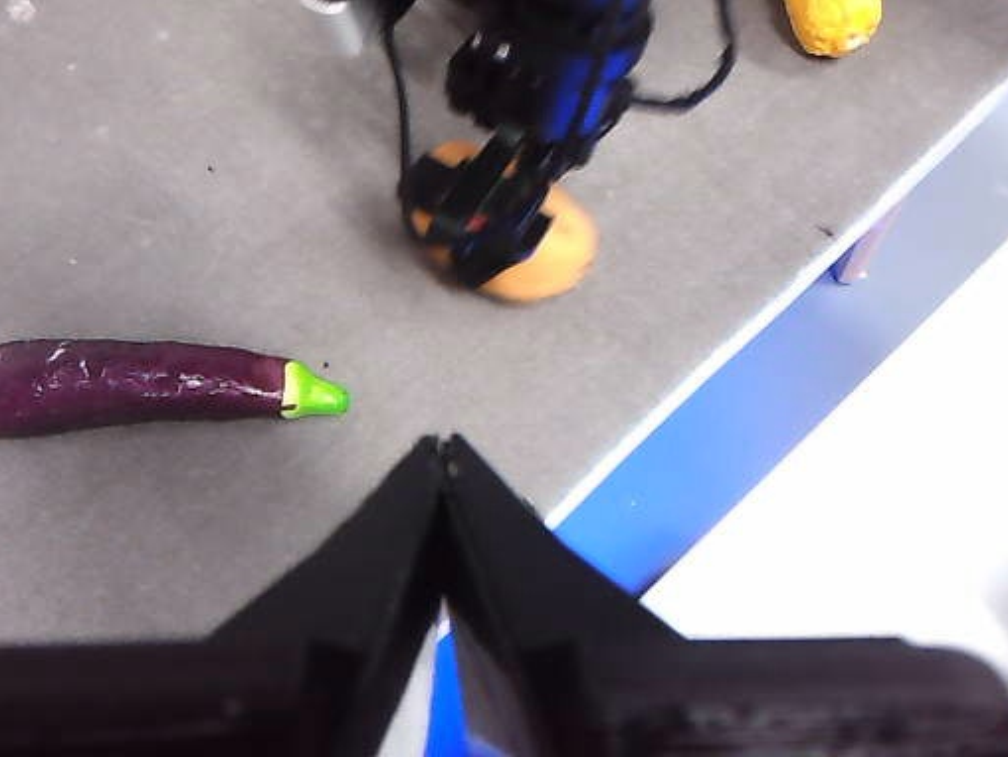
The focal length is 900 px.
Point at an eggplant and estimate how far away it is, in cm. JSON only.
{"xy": [18, 389], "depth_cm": 37.7}
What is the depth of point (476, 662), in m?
0.096
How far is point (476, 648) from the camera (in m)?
0.095
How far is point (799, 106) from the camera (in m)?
0.508
